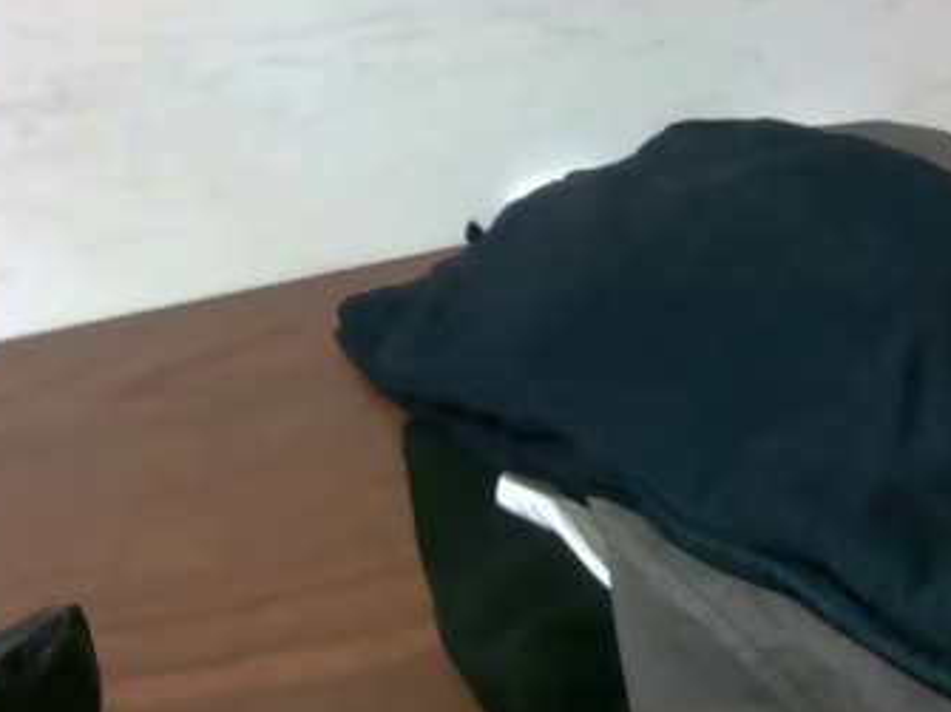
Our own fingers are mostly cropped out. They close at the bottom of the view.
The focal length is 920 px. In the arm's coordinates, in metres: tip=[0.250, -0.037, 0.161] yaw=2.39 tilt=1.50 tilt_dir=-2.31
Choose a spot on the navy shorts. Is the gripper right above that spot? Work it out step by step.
Navy shorts: at (889, 375)
Where the gripper would land: below the picture
Offset right in the picture ≈ 0.104 m
Offset up in the picture ≈ 0.208 m
Picture right, in the arm's axes = (cos(yaw), sin(yaw)) = (cos(2.39), sin(2.39)) = (-0.731, 0.683)
Picture up, in the arm's axes = (-sin(yaw), cos(yaw)) = (-0.683, -0.731)
Move = offset right · picture right + offset up · picture up = 0.104 · (-0.731, 0.683) + 0.208 · (-0.683, -0.731) = (-0.218, -0.081) m
Target = tip + move = (0.250, -0.037) + (-0.218, -0.081) = (0.032, -0.118) m
Distance to move = √((-0.218)² + (-0.081)²) = 0.233 m
Lined up (within 0.02 m)? 0.233 ≥ 0.02, so no
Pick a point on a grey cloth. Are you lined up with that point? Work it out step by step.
Grey cloth: at (782, 685)
Where the gripper would land: below the picture
Offset right in the picture ≈ 0.043 m
Offset up in the picture ≈ 0.105 m
Picture right, in the arm's axes = (cos(yaw), sin(yaw)) = (cos(2.39), sin(2.39)) = (-0.731, 0.683)
Picture up, in the arm's axes = (-sin(yaw), cos(yaw)) = (-0.683, -0.731)
Move = offset right · picture right + offset up · picture up = 0.043 · (-0.731, 0.683) + 0.105 · (-0.683, -0.731) = (-0.103, -0.047) m
Target = tip + move = (0.250, -0.037) + (-0.103, -0.047) = (0.147, -0.084) m
Distance to move = √((-0.103)² + (-0.047)²) = 0.113 m
Lined up (within 0.02 m)? 0.113 ≥ 0.02, so no
